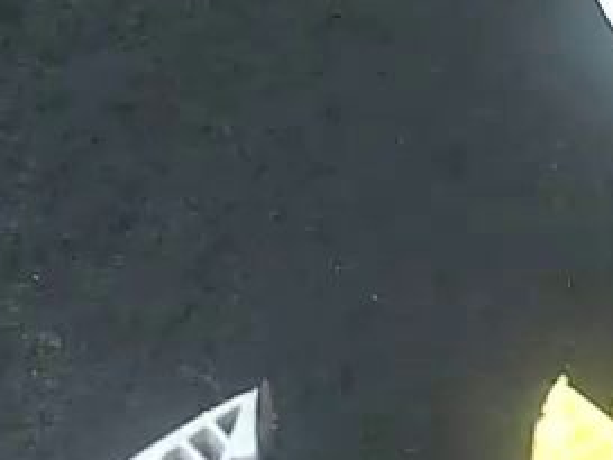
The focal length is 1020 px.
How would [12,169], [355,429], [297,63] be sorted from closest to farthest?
1. [355,429]
2. [12,169]
3. [297,63]

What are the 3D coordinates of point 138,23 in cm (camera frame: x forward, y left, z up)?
(24.7, 4.0, 4.9)

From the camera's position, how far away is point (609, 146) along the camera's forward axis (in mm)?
243

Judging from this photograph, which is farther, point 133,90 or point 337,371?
point 133,90

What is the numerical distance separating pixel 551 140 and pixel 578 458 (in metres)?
0.15

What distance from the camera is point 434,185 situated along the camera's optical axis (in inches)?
9.14

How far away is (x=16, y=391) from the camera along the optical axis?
198 mm

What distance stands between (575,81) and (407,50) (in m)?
0.04

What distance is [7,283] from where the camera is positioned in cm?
20.9

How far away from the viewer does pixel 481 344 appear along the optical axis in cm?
21.3

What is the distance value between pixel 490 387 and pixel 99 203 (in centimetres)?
9.1

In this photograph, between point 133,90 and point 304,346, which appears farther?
point 133,90

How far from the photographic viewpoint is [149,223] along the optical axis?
219mm

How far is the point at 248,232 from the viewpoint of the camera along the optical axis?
22.1 centimetres

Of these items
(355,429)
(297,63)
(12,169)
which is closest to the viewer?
(355,429)

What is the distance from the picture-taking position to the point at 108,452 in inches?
7.62

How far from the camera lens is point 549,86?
0.25 m

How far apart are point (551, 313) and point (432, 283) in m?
0.03

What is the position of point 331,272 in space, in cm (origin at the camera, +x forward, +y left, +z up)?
(21.8, -0.5, -0.9)

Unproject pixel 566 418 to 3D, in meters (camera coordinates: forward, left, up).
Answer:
(0.110, -0.029, -0.021)

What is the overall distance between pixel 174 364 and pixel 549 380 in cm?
7.7

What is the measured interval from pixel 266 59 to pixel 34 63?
0.05 meters
